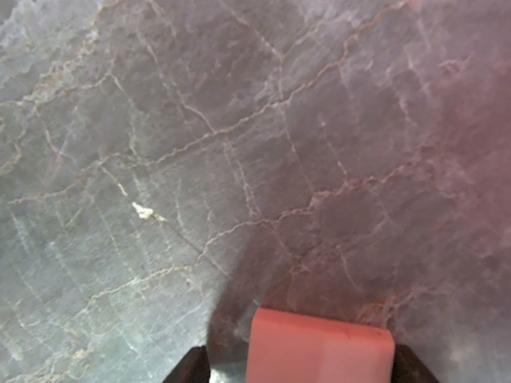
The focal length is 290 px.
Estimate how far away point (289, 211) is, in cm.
9.5
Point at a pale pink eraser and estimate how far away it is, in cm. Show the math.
Position in the image: (318, 364)
Opposite edges: (248, 352), (390, 377)
Span in the image = sqrt((390 - 248)^2 + (377 - 352)^2) = 144 px
Real span ≈ 4.4 cm
Depth = focal length * real span / span in the image = 290 * 4.4 / 144 = 8.9 cm
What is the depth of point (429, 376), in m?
0.078
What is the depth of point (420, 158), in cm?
9.1
